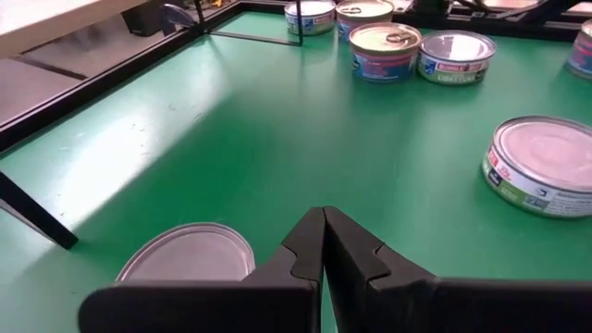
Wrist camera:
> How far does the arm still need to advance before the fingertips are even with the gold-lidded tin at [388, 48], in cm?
27 centimeters
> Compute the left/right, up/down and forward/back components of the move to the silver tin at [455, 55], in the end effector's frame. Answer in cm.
17 centimeters right / 6 centimeters up / 27 centimeters forward
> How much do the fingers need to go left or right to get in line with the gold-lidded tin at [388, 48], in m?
0.09 meters right
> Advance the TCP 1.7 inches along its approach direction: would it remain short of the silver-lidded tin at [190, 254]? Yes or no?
yes
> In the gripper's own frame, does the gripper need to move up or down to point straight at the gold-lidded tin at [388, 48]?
up
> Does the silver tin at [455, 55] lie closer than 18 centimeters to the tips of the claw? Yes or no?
no
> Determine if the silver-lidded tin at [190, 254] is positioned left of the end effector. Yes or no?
yes
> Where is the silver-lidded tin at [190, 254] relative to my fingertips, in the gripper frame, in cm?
8 centimeters left / 6 centimeters down / 6 centimeters forward
